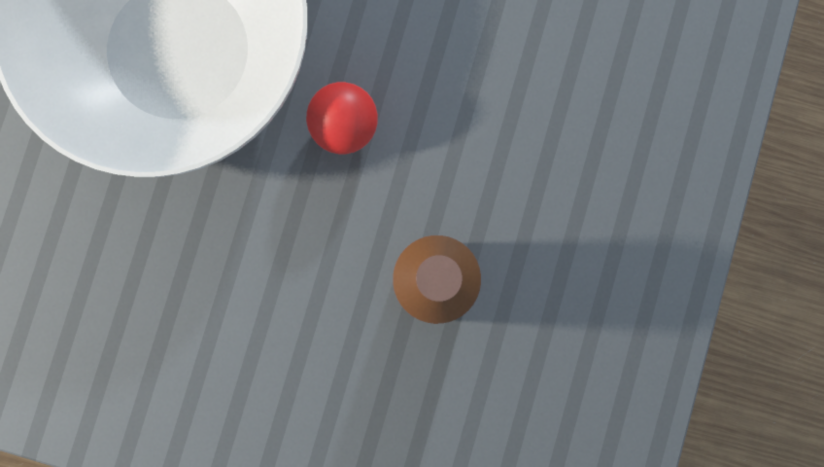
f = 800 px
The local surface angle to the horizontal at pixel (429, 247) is 56 deg.
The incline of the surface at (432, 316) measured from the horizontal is 56 deg.
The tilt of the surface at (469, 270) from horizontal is 56 deg.
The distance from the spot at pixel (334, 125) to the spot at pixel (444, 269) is 15.9 cm.
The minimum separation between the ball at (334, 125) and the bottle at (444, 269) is 8.9 cm.
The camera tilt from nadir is 4 deg.
